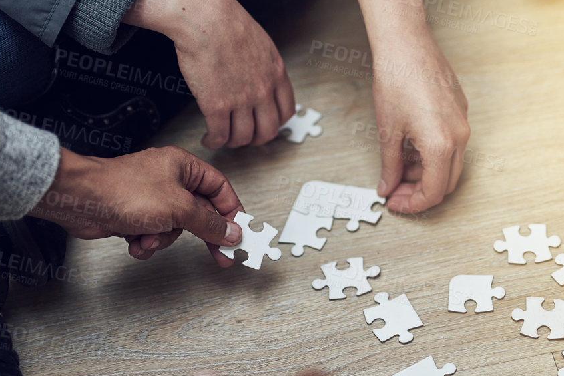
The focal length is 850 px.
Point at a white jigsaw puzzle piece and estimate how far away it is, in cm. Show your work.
Location: (346, 278)
Edge pixels: (313, 285), (381, 271)
Apparent size = √((381 - 313)² + (285 - 271)²) = 69 px
Physical size ≈ 5.5 cm
Distance from the camera = focal length × physical size / apparent size = 850 × 5.5 / 69 = 67.8 cm
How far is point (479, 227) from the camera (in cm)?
70.1
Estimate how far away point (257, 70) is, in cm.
66.0
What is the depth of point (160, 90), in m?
0.737
